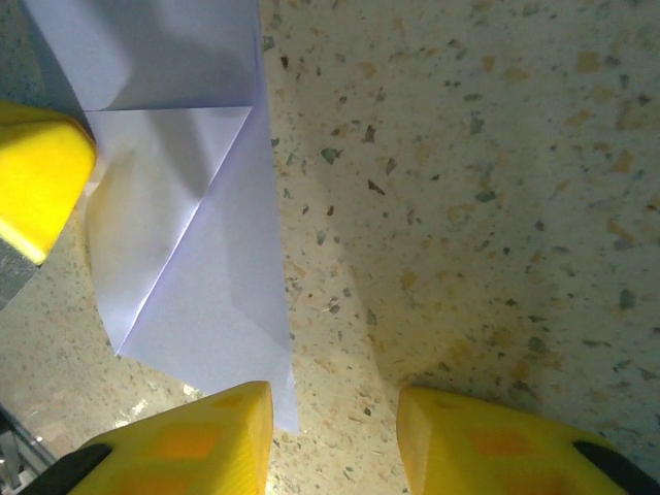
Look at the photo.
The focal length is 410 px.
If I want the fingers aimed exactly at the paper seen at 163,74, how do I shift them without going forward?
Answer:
Left by 4.5 cm / up by 6.7 cm.
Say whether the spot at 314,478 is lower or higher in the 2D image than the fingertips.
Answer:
Lower.
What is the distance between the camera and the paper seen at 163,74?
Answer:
Around 10.4 cm.
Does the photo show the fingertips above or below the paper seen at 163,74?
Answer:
Below.
